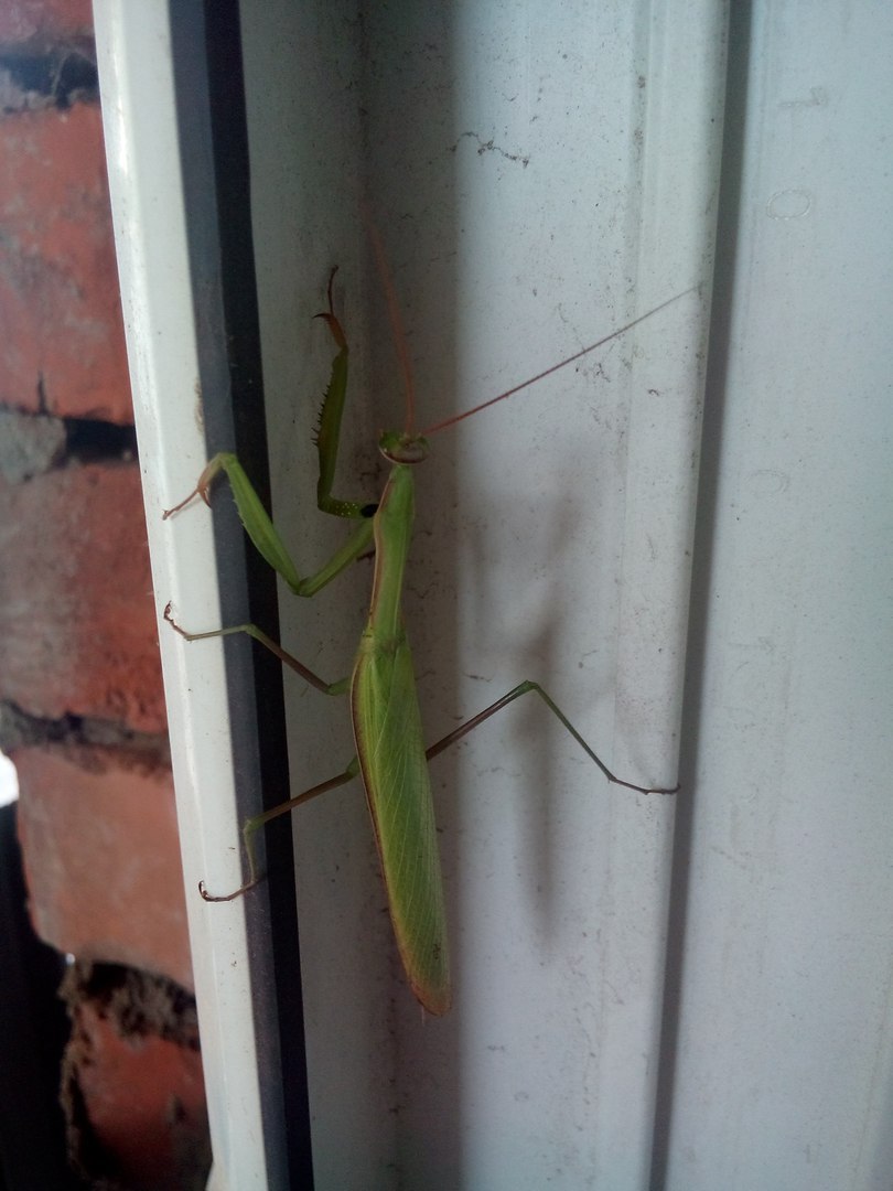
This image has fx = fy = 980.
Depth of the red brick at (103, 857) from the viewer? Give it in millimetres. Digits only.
259
